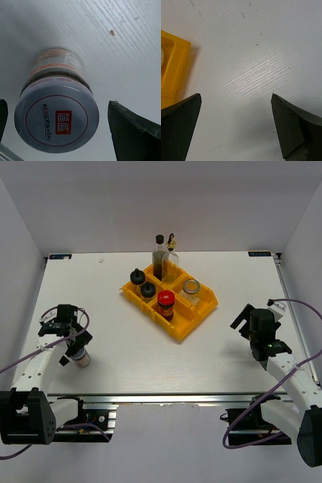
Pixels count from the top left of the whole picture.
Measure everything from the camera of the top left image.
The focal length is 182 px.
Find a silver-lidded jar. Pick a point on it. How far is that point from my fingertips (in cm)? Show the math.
Where the fingertips would meet: at (56, 103), depth ≈ 14.9 cm
Silver-lidded jar: at (56, 118), depth ≈ 12.6 cm
Ahead = object depth − fingertip depth = 12.6 − 14.9 = -2.3 cm
Right of the fingertips ≈ 0.1 cm
Down from the fingertips ≈ 0.8 cm
Straight-line distance = √(ahead² + right² + down²) = √((-2.3)² + 0.1² + 0.8²) = 2.4 cm
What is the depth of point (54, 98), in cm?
12.1
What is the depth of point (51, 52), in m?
0.189
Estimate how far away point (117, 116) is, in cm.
12.0
